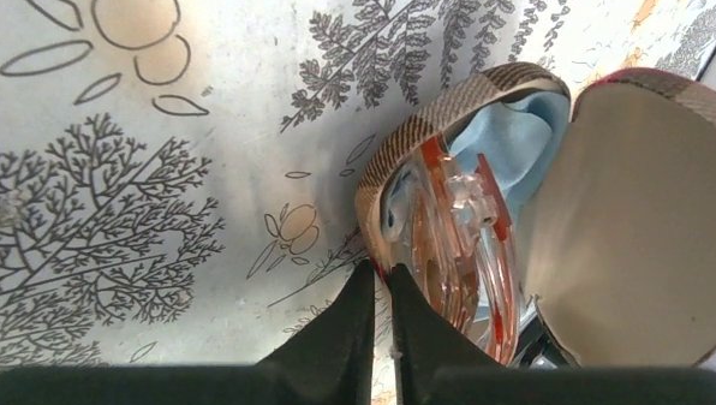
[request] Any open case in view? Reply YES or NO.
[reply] YES
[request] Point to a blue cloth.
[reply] (518,144)
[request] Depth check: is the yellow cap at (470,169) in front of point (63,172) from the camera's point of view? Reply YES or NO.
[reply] not in view
